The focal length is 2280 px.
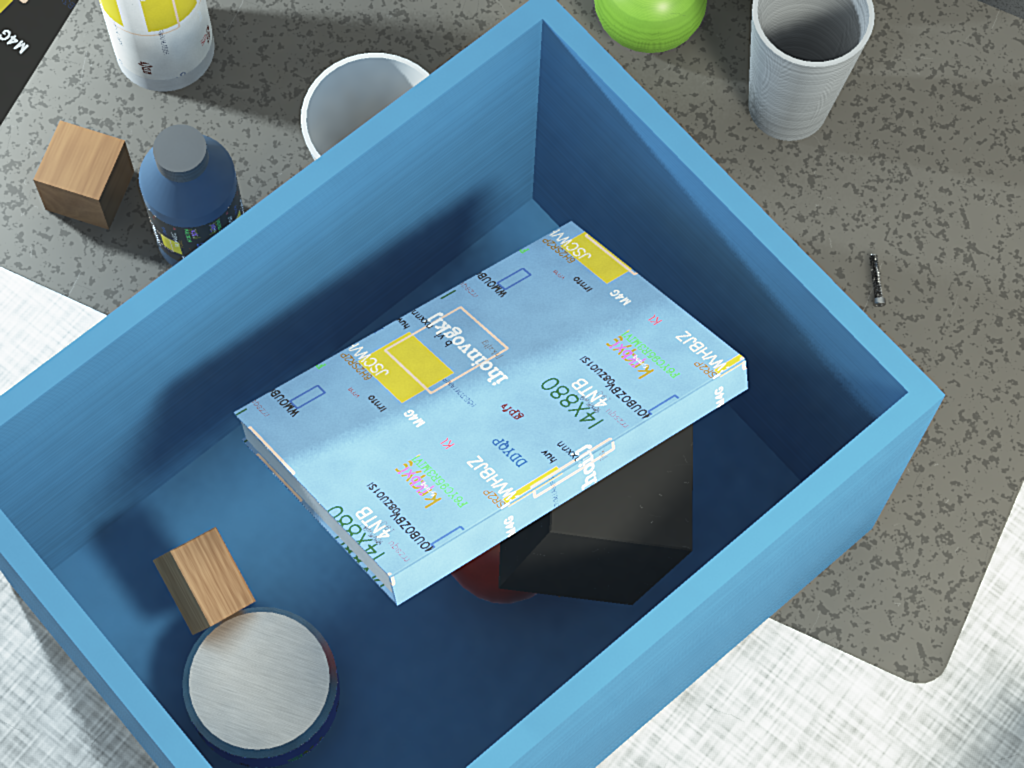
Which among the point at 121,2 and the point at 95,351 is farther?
the point at 121,2

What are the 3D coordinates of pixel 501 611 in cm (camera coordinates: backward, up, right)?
(-130.5, -13.0, -0.6)

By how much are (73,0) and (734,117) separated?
40.33 inches

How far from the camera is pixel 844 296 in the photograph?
3.746 ft

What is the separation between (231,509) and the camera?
132.4cm

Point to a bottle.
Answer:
(188, 190)

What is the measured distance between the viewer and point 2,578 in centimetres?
131.1

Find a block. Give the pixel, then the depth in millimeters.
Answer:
[204,580], 1244 millimeters

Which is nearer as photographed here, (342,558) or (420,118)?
(420,118)

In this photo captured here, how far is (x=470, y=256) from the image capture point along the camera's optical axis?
1.384 m

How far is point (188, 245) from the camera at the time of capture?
1.339 meters

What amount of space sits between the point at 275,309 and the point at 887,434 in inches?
13.53

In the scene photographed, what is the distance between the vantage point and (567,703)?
1.066 m

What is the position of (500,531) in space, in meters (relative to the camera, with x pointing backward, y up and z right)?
(-1.098, -0.071, -0.006)

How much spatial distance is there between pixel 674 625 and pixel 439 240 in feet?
1.144

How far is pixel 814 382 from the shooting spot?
121.7cm

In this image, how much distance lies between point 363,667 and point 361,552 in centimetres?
21.2

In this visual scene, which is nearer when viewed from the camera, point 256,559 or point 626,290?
point 626,290

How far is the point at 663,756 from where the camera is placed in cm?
128.1
